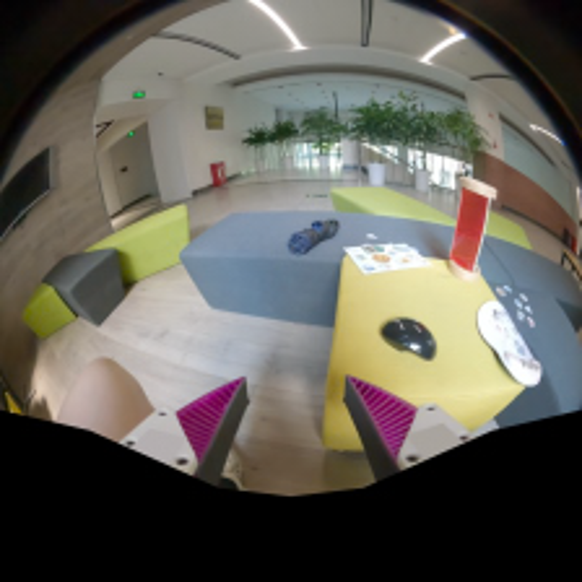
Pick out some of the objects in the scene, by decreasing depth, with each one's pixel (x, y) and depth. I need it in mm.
- green potted plant: [258, 136], 5468 mm
- green potted plant: [281, 133], 5305 mm
- green potted plant: [320, 126], 4891 mm
- red fire extinguisher box: [216, 170], 4709 mm
- green potted plant: [372, 126], 2946 mm
- green potted plant: [424, 131], 2738 mm
- yellow ottoman: [149, 245], 1371 mm
- green bench: [380, 201], 1210 mm
- dark gray ottoman: [242, 263], 798 mm
- dark blue folded umbrella: [300, 242], 701 mm
- black computer mouse: [406, 333], 321 mm
- yellow ottoman: [466, 380], 252 mm

